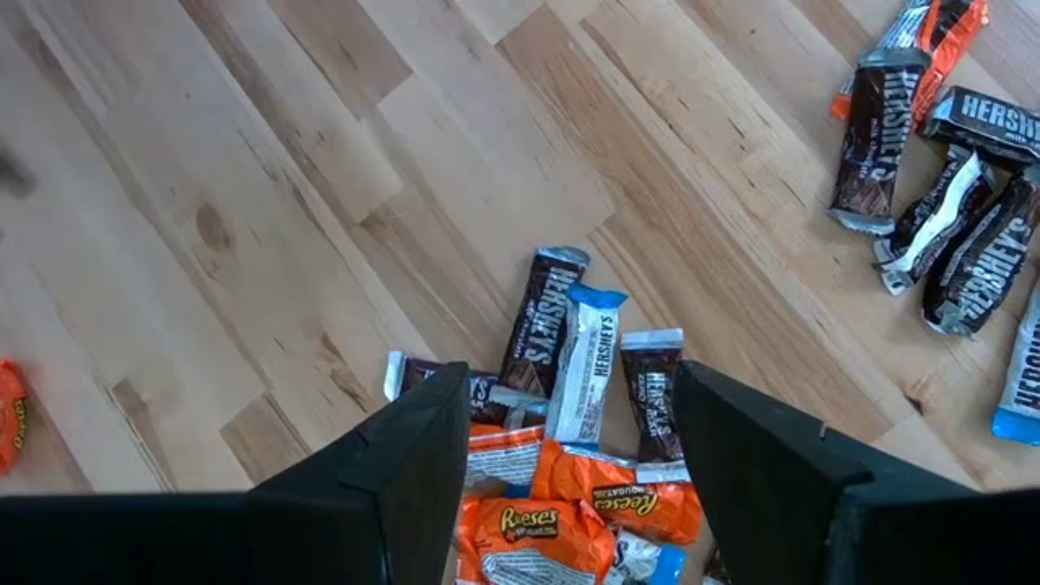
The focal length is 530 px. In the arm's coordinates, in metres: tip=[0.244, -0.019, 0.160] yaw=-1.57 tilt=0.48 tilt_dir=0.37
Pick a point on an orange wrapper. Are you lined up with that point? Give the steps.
Orange wrapper: at (655, 509)
Spot straight below the gripper: (610, 359)
Gap right in the picture: about 0.022 m
Gap up in the picture: about -0.073 m
Picture right, in the arm's axes = (cos(yaw), sin(yaw)) = (cos(-1.57), sin(-1.57)) = (0.001, -1.000)
Picture up, in the arm's axes = (-sin(yaw), cos(yaw)) = (1.000, 0.001)
Move = gap right * picture right + gap up * picture up = 0.022 * (0.001, -1.000) + (-0.073) * (1.000, 0.001) = (-0.073, -0.022) m
New position = tip + move = (0.244, -0.019) + (-0.073, -0.022) = (0.171, -0.041) m
Length of the move = sqrt((-0.073)^2 + (-0.022)^2) = 0.076 m
Lined up (within 0.02 m)? 0.076 >= 0.02, so no
